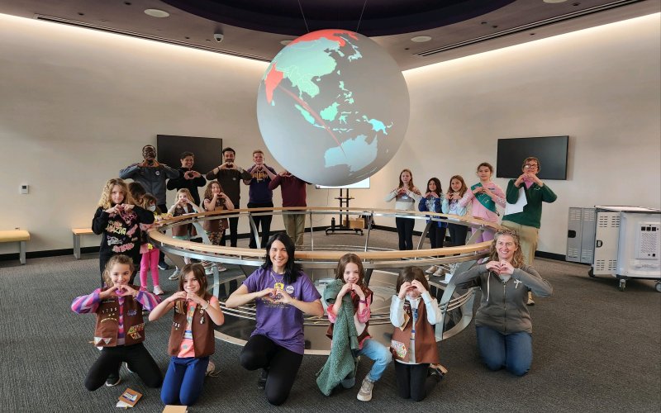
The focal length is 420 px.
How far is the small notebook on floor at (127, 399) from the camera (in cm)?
293.0
